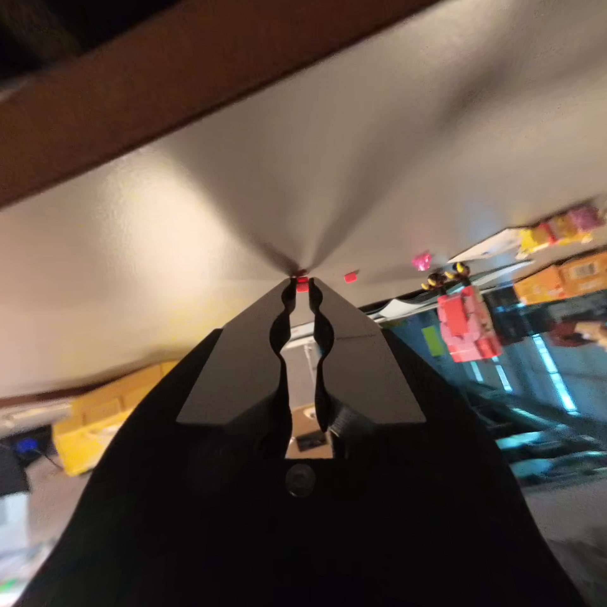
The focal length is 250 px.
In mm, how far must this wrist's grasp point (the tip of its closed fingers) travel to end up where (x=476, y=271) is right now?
272

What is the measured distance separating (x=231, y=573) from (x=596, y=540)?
386.2cm

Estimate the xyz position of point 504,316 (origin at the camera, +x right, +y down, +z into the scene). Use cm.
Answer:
(321.3, 21.0, 406.7)

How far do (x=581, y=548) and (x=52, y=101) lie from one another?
153.13 inches

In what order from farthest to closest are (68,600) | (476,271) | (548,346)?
(548,346)
(476,271)
(68,600)

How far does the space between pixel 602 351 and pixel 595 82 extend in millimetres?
5329

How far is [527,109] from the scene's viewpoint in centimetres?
7.2

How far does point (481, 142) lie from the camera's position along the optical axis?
81mm

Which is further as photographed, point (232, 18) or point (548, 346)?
point (548, 346)

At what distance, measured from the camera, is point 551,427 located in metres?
3.97

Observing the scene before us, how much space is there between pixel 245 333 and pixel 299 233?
4.6 centimetres

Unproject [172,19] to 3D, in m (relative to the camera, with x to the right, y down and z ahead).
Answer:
(-0.026, -0.057, 0.052)

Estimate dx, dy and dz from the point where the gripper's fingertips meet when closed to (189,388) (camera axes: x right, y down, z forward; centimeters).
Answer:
(-3.3, 3.8, -8.0)

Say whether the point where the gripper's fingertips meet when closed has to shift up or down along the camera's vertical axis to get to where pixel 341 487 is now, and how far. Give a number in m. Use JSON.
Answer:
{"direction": "down", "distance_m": 0.049}

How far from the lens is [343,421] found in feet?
0.23

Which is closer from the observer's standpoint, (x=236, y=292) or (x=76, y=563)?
(x=76, y=563)

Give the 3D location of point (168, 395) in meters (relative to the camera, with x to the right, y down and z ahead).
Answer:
(-0.038, 0.026, 0.071)

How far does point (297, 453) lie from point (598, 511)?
341.4 centimetres

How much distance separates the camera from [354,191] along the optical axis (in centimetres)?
8.8

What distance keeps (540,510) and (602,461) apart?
1351 millimetres

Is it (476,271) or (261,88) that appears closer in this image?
(261,88)

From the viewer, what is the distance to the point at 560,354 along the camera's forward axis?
4.18 m

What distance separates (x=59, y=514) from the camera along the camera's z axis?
4473 mm

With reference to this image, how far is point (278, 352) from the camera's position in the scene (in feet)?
0.34

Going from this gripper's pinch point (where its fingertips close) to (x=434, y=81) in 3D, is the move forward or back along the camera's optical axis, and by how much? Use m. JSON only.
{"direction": "back", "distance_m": 0.097}

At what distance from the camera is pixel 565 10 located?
5.0 cm

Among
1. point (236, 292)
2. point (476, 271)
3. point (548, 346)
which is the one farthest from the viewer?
point (548, 346)
